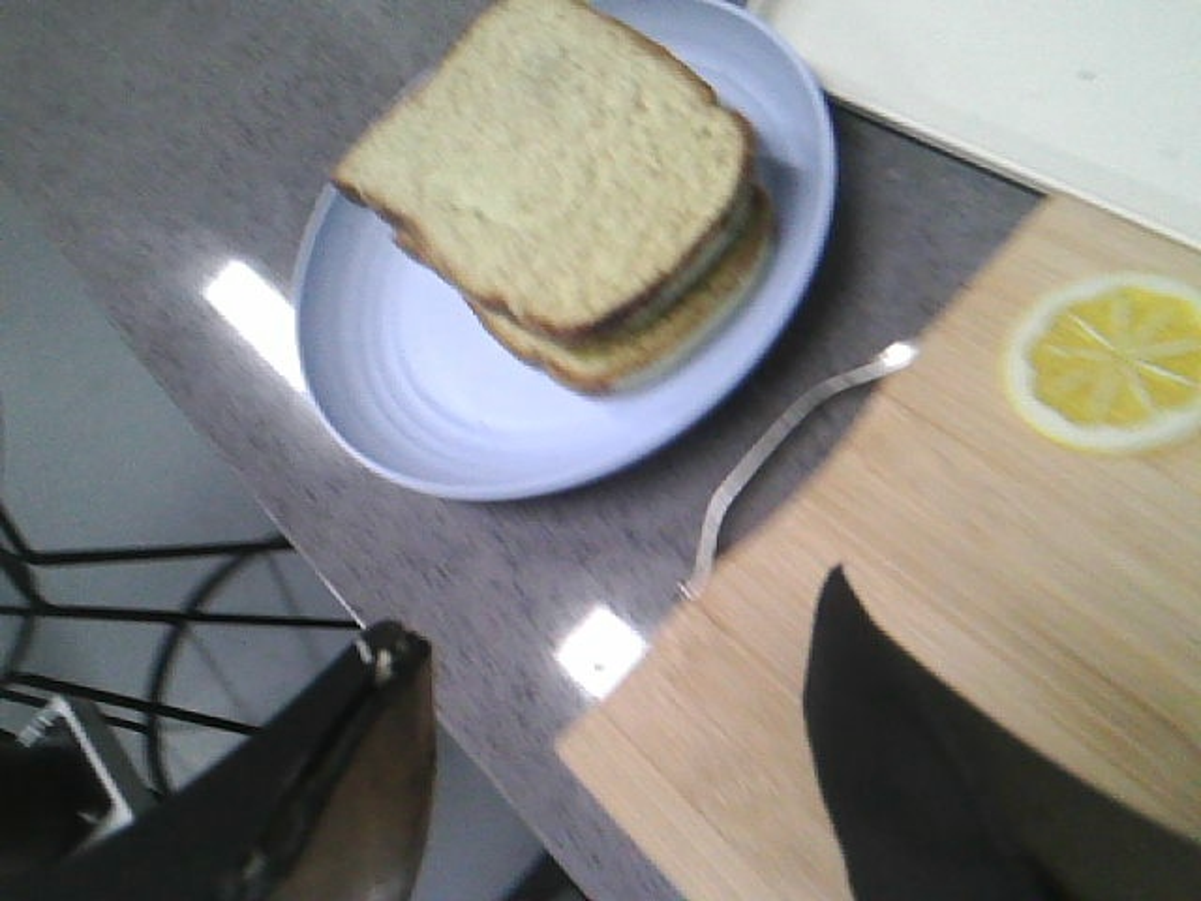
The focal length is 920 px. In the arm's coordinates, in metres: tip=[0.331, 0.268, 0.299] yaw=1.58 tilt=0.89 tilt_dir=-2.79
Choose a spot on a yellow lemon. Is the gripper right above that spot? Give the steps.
Yellow lemon: at (1102, 357)
Spot straight below the gripper: (865, 794)
Error right in the image ≈ 0.085 m
Error up in the image ≈ 0.109 m
Image right, in the arm's axes = (cos(yaw), sin(yaw)) = (cos(1.58), sin(1.58)) = (-0.009, 1.000)
Image up, in the arm's axes = (-sin(yaw), cos(yaw)) = (-1.000, -0.009)
Move = error right × image right + error up × image up = 0.085 × (-0.009, 1.000) + 0.109 × (-1.000, -0.009) = (-0.110, 0.084) m
Target = tip + move = (0.331, 0.268) + (-0.110, 0.084) = (0.221, 0.352) m
Distance to move = √((-0.110)² + 0.084²) = 0.138 m
Lined up (within 0.02 m)? 0.138 ≥ 0.02, so no
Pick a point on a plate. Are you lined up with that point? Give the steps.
Plate: at (410, 383)
Spot straight below the gripper: (865, 794)
Error right in the image ≈ -0.160 m
Error up in the image ≈ 0.166 m
Image right, in the arm's axes = (cos(yaw), sin(yaw)) = (cos(1.58), sin(1.58)) = (-0.009, 1.000)
Image up, in the arm's axes = (-sin(yaw), cos(yaw)) = (-1.000, -0.009)
Move = error right × image right + error up × image up = -0.160 × (-0.009, 1.000) + 0.166 × (-1.000, -0.009) = (-0.165, -0.161) m
Target = tip + move = (0.331, 0.268) + (-0.165, -0.161) = (0.166, 0.107) m
Distance to move = √((-0.165)² + (-0.161)²) = 0.231 m
Lined up (within 0.02 m)? 0.231 ≥ 0.02, so no
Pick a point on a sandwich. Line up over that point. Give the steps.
Sandwich: at (565, 169)
Spot straight below the gripper: (865, 794)
Error right in the image ≈ -0.062 m
Error up in the image ≈ 0.200 m
Image right, in the arm's axes = (cos(yaw), sin(yaw)) = (cos(1.58), sin(1.58)) = (-0.009, 1.000)
Image up, in the arm's axes = (-sin(yaw), cos(yaw)) = (-1.000, -0.009)
Move = error right × image right + error up × image up = -0.062 × (-0.009, 1.000) + 0.200 × (-1.000, -0.009) = (-0.199, -0.064) m
Target = tip + move = (0.331, 0.268) + (-0.199, -0.064) = (0.132, 0.204) m
Distance to move = √((-0.199)² + (-0.064)²) = 0.209 m
Lined up before the move (within 0.02 m)? 0.209 ≥ 0.02, so no
